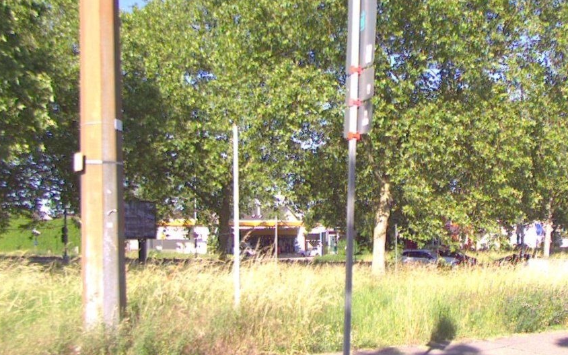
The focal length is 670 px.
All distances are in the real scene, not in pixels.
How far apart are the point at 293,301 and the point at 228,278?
94 cm

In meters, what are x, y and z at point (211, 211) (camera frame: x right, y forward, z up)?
(-4.29, 40.62, -2.01)

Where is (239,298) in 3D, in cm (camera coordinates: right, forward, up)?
(-56, 847, -148)

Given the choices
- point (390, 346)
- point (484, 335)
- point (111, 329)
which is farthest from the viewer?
point (484, 335)

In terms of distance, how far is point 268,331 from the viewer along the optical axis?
862 centimetres

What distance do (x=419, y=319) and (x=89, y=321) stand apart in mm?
4985

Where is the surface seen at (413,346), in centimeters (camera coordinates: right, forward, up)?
(180, 900, -226)

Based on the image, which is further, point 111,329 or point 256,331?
point 256,331

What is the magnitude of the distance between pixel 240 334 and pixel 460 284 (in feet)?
15.0

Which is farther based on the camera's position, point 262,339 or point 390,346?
point 390,346

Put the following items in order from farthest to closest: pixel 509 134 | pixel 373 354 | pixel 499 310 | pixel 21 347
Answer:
pixel 509 134 > pixel 499 310 > pixel 373 354 > pixel 21 347

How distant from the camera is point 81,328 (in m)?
7.23

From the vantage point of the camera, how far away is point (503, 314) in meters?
11.1

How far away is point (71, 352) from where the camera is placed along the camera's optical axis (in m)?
6.98

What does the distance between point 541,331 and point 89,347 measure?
728 cm

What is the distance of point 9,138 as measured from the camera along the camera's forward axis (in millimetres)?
17703

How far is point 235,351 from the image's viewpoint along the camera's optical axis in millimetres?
7974

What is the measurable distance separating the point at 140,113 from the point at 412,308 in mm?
24045

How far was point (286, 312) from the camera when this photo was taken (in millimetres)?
8859

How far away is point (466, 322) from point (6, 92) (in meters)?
12.5

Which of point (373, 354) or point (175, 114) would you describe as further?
point (175, 114)

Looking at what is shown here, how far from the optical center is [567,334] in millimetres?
10352

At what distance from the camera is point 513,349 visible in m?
8.87
